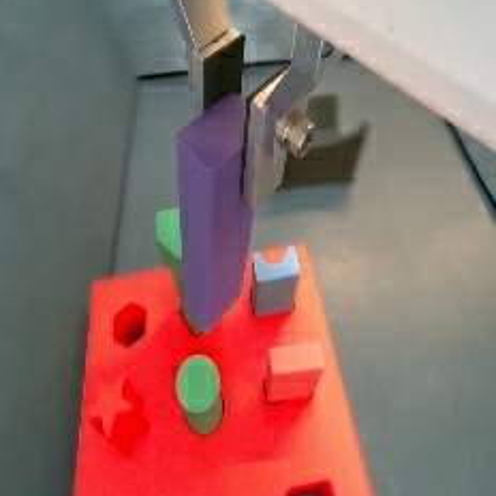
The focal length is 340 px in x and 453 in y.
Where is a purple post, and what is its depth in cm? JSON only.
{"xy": [214, 217], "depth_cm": 13.8}
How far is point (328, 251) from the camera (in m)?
0.415
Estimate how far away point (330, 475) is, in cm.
25.9
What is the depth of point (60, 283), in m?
0.357
